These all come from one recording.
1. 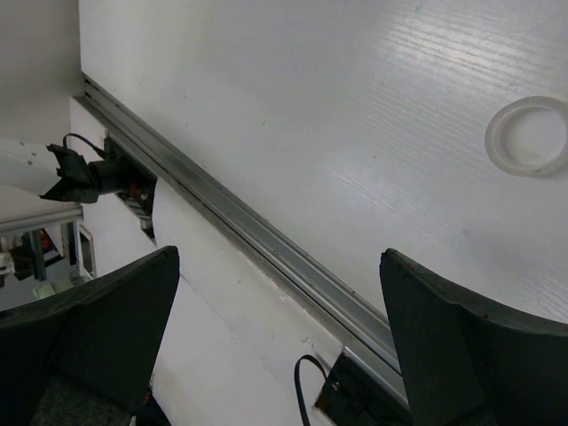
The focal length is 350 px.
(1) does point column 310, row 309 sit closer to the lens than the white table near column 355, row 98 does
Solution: no
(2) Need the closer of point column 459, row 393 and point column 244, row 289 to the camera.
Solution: point column 459, row 393
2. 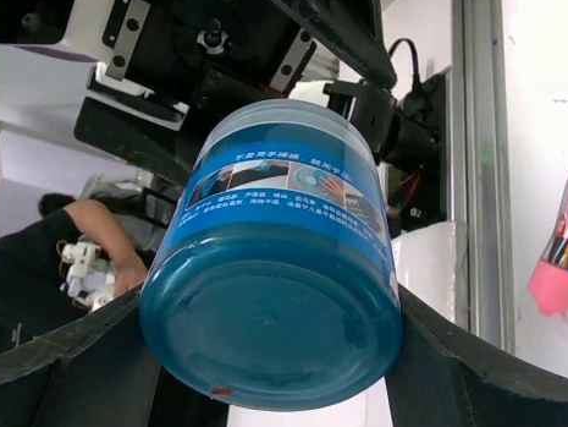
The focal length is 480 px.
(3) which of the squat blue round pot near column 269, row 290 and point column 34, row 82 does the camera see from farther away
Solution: point column 34, row 82
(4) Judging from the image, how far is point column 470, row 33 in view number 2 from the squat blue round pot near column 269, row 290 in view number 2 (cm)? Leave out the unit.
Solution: 60.9
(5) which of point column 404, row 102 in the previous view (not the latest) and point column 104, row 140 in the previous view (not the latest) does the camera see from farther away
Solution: point column 104, row 140 in the previous view (not the latest)
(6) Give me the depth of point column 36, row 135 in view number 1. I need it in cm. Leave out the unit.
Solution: 78.2
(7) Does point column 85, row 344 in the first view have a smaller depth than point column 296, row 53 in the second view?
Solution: yes
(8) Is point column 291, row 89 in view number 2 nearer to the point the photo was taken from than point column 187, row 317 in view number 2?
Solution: no
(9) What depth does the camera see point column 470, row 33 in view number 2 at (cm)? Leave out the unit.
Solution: 60.4
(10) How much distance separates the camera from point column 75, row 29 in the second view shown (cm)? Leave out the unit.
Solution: 23.3
